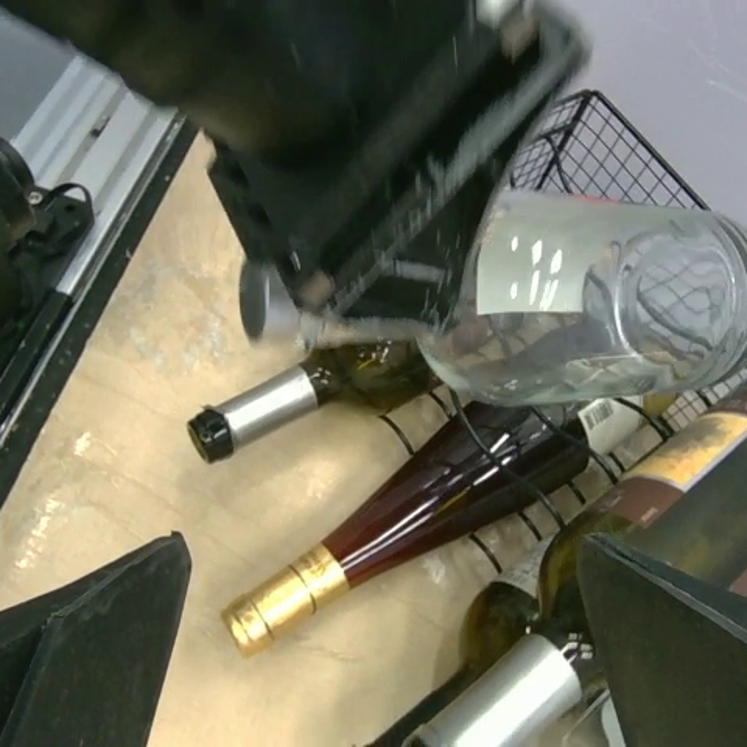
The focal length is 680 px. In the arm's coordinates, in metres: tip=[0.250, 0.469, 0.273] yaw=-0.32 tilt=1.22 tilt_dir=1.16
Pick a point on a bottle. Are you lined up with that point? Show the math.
Bottle: at (727, 501)
Where the gripper would land if it went straight down: (278, 659)
Gap right in the picture ≈ 0.159 m
Gap up in the picture ≈ 0.043 m
Picture right, in the arm's axes = (cos(yaw), sin(yaw)) = (cos(-0.32), sin(-0.32)) = (0.949, -0.315)
Picture up, in the arm's axes = (-sin(yaw), cos(yaw)) = (0.315, 0.949)
Move = gap right · picture right + gap up · picture up = 0.159 · (0.949, -0.315) + 0.043 · (0.315, 0.949) = (0.164, -0.009) m
Goal = tip + move = (0.250, 0.469) + (0.164, -0.009) = (0.414, 0.460) m
Length of the move = √(0.164² + (-0.009)²) = 0.164 m
Lined up (within 0.02 m)? 0.164 ≥ 0.02, so no
